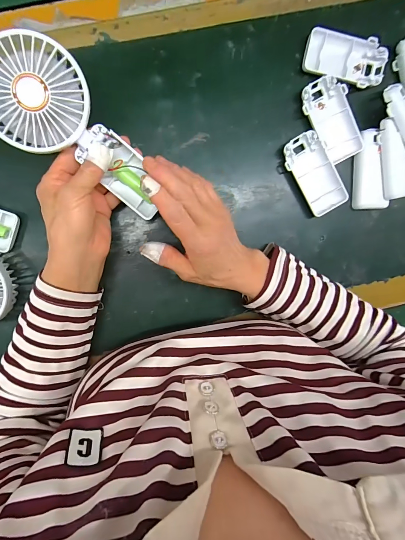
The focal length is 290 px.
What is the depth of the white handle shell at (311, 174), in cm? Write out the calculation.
Endpoints: (293, 138), (333, 209)
Real span ≈ 9.7 cm
Span in the image = √((333 - 293)² + (209 - 138)²) = 81 px
Distance = focal length × real span / span in the image = 290 × 9.7 / 81 = 34.7 cm
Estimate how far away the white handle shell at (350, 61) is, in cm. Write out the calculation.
Endpoints: (306, 45), (385, 68)
Real span ≈ 9.5 cm
Span in the image = √((385 - 306)² + (68 - 45)²) = 82 px
Distance = focal length × real span / span in the image = 290 × 9.5 / 82 = 33.6 cm
